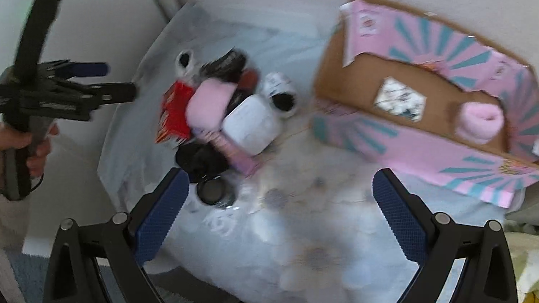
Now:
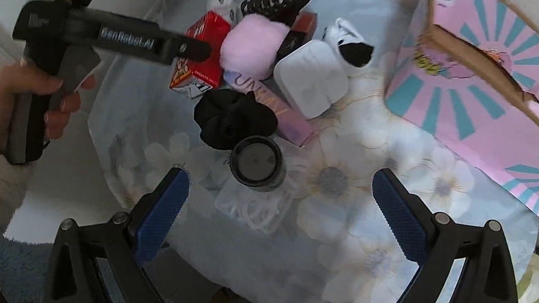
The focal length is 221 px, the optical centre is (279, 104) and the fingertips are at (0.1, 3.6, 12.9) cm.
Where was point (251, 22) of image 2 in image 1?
[206, 86]
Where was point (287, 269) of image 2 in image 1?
[250, 265]
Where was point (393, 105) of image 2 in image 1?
[319, 136]
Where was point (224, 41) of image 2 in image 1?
[188, 104]
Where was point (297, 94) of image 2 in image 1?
[241, 139]
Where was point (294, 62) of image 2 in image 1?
[235, 116]
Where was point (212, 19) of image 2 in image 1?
[179, 87]
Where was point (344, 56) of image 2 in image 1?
[276, 104]
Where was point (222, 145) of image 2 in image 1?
[193, 181]
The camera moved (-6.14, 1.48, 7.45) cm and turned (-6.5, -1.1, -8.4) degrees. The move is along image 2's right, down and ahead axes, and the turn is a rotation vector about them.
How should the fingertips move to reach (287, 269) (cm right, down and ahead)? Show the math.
Match in image 1: (250, 265)
Lens distortion: too large to triangulate
Depth by eye ≈ 15.1 cm
Right of the camera ≈ 0.7 cm
Down from the camera ≈ 14.1 cm
From the fingertips = (right, down, depth) − fingertips = (0.7, 14.1, 15.1) − (0.1, 3.6, 12.9) = (0.6, 10.5, 2.2) cm
Between the fingers? no
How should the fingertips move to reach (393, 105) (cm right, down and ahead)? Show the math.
Match in image 1: (319, 136)
Lens distortion: too large to triangulate
Depth by eye ≈ 20.0 cm
Right of the camera ≈ 11.4 cm
Down from the camera ≈ 0.1 cm
From the fingertips = (right, down, depth) − fingertips = (11.4, 0.1, 20.0) − (0.1, 3.6, 12.9) = (11.3, -3.5, 7.1) cm
Between the fingers? no
